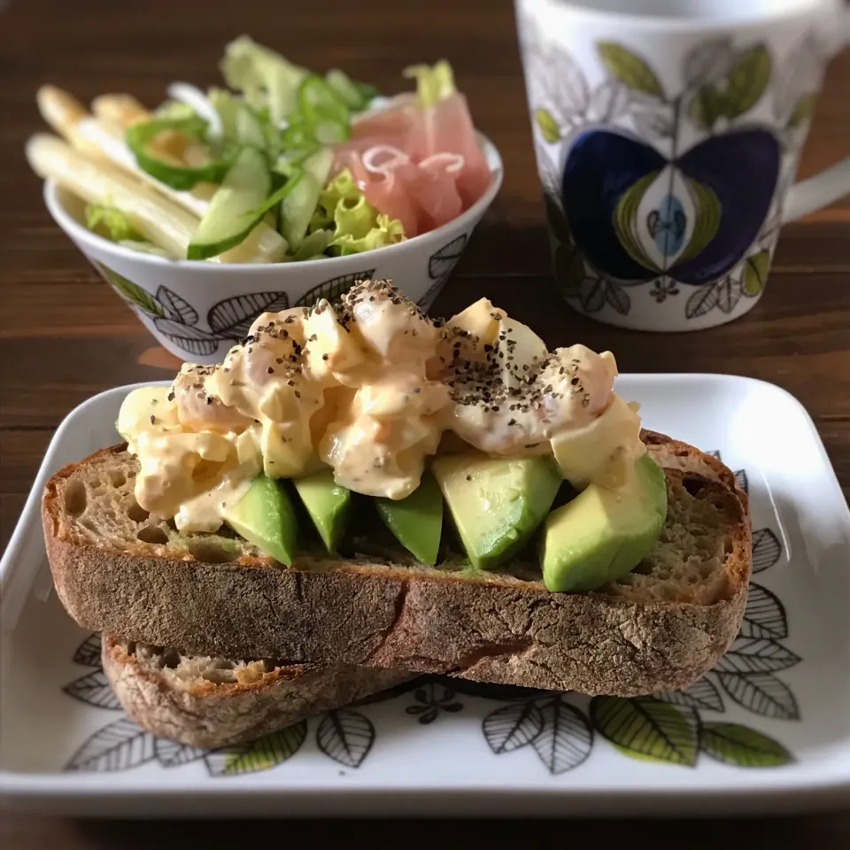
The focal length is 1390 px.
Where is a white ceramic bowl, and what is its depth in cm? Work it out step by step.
Location: (253, 290)
Endpoints: (115, 290), (462, 251)
Size in the image = sqrt((462 - 115)**2 + (290 - 251)**2) = 349 px
Actual size ~ 10.0 cm
Depth = focal length * actual size / size in the image = 1390 * 10.0 / 349 = 39.8 cm
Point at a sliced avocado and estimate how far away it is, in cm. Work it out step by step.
Location: (604, 530)
Endpoints: (544, 582), (664, 477)
Size in the image = sqrt((664 - 544)**2 + (582 - 477)**2) = 159 px
Actual size ~ 3.4 cm
Depth = focal length * actual size / size in the image = 1390 * 3.4 / 159 = 29.7 cm
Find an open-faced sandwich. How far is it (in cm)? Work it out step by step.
Location: (398, 514)
Endpoints: (48, 498), (749, 530)
Size in the image = sqrt((749 - 48)**2 + (530 - 498)**2) = 702 px
Actual size ~ 15.5 cm
Depth = focal length * actual size / size in the image = 1390 * 15.5 / 702 = 30.7 cm
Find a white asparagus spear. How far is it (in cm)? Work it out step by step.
Location: (240, 252)
Endpoints: (100, 95), (281, 261)
Size in the image = sqrt((281 - 100)**2 + (261 - 95)**2) = 246 px
Actual size ~ 7.2 cm
Depth = focal length * actual size / size in the image = 1390 * 7.2 / 246 = 40.7 cm
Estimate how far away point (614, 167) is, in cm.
40.2
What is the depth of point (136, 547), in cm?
31.9
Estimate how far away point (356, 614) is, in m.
0.314
